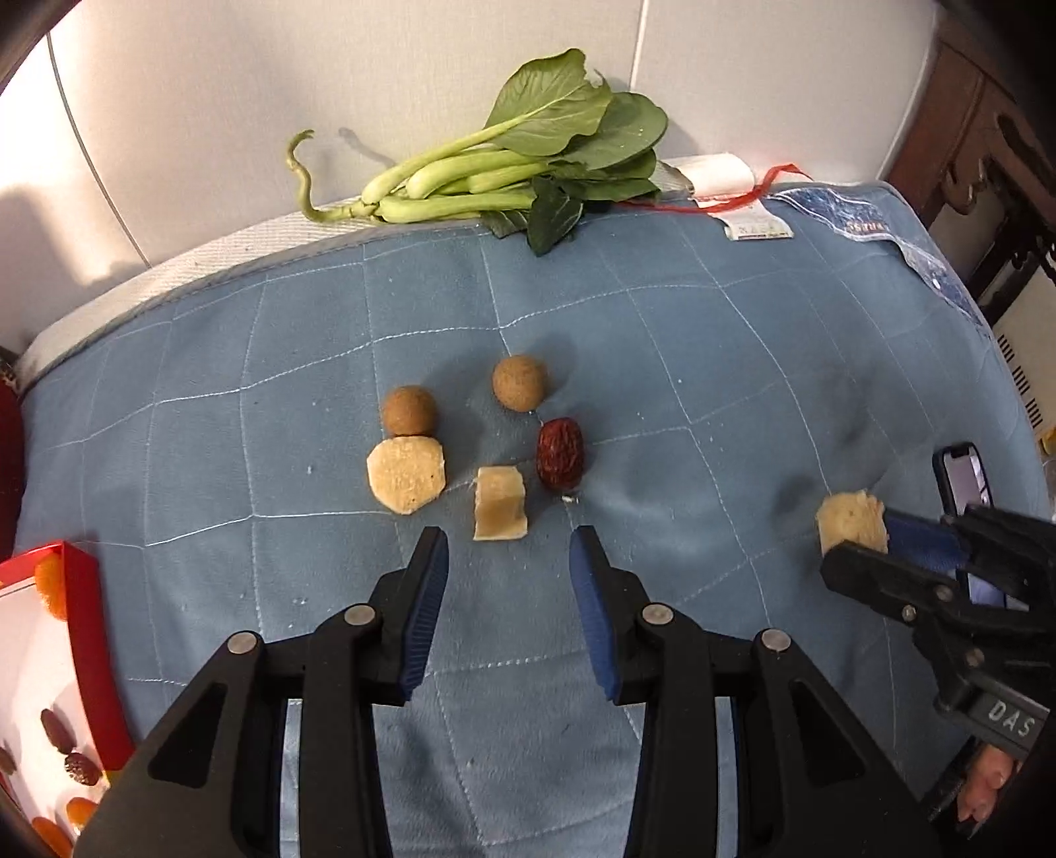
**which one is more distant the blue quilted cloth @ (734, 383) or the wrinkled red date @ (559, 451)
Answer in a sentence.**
Between the blue quilted cloth @ (734, 383) and the wrinkled red date @ (559, 451), the greater distance from the camera belongs to the blue quilted cloth.

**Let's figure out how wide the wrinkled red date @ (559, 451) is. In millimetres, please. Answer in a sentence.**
The true width of the wrinkled red date @ (559, 451) is 18 millimetres.

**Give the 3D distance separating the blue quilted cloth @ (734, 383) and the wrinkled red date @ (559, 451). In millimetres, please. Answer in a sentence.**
The wrinkled red date @ (559, 451) lies at a distance from the blue quilted cloth @ (734, 383) of about 97 millimetres.

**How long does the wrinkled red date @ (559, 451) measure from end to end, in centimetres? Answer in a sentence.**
Judging from the image, the wrinkled red date @ (559, 451) is about 2.7 centimetres long.

